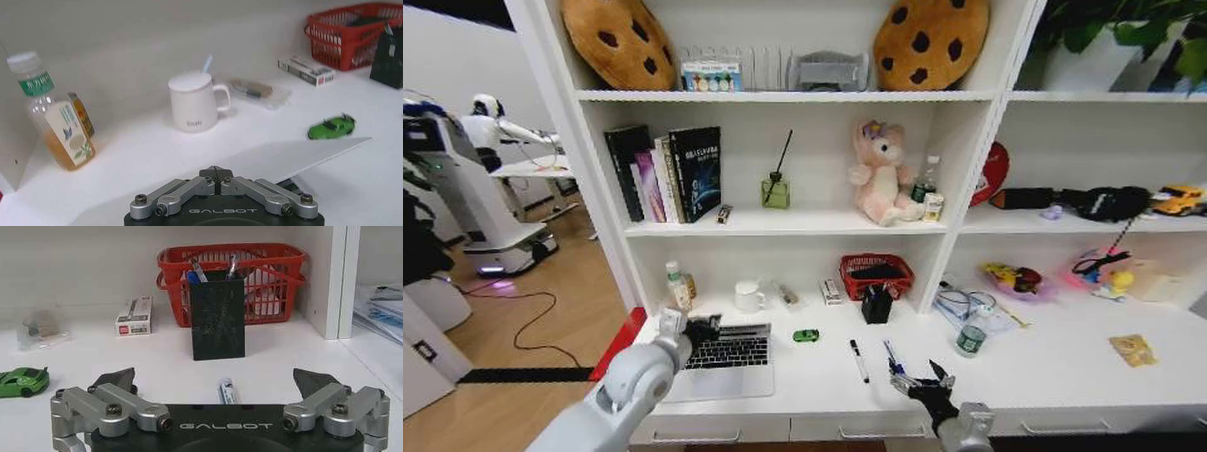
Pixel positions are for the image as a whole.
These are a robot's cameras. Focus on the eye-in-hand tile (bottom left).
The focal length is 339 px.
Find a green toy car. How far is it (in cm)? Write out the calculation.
Location: (11, 381)
Edge pixels: (11, 371), (12, 397)
Size in the image = sqrt((12 - 11)^2 + (397 - 371)^2) = 26 px
Real size ≈ 3.0 cm
Depth = focal length * real size / size in the image = 339 * 3.0 / 26 = 39.1 cm
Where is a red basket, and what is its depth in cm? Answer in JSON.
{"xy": [272, 274], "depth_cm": 52.9}
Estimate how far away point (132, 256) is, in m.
0.70
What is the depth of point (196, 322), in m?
0.45
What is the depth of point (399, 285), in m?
0.68
